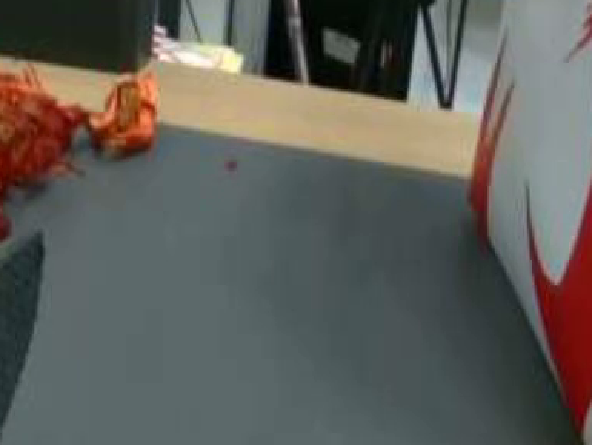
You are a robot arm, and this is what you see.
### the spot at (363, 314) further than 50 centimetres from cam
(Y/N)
N

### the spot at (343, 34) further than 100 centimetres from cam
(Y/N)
Y

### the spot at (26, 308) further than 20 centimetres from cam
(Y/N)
N

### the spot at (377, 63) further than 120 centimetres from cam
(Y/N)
Y

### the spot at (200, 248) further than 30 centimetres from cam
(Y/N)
Y

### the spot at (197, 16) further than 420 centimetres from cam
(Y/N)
N

